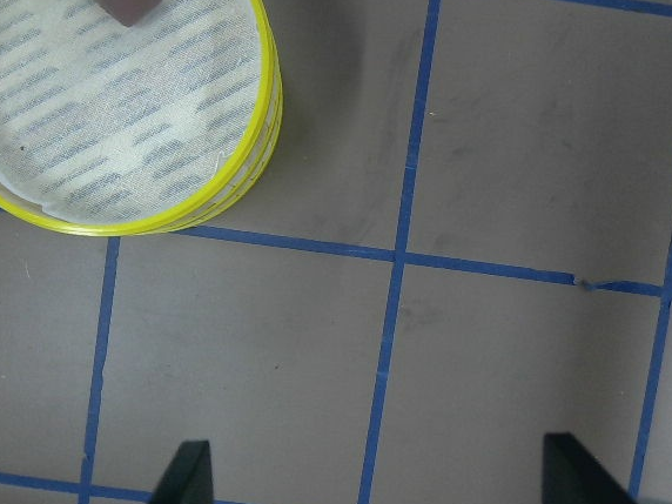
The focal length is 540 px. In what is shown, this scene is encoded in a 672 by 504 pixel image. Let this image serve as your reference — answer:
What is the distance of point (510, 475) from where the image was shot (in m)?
0.48

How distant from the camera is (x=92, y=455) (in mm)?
472

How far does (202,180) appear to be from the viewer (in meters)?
0.37

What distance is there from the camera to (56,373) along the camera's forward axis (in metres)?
0.47

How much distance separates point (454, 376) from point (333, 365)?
0.10m

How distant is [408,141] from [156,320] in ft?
0.86

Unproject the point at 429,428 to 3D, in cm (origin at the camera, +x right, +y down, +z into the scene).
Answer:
(8.1, 15.3, 47.4)

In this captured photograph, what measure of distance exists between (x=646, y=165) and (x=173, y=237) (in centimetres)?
40.6

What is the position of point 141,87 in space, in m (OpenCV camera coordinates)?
(-0.132, -0.112, 0.369)

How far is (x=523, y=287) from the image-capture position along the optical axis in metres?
0.47

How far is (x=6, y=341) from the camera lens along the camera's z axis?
464 mm

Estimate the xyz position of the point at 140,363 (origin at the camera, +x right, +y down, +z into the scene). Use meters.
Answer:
(-0.168, 0.096, 0.467)

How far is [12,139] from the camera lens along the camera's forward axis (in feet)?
1.20

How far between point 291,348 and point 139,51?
0.26m

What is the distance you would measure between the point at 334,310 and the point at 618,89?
0.995 ft

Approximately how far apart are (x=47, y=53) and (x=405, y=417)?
0.39m

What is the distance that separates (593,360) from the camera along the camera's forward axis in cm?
47.1

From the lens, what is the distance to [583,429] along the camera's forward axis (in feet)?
1.56
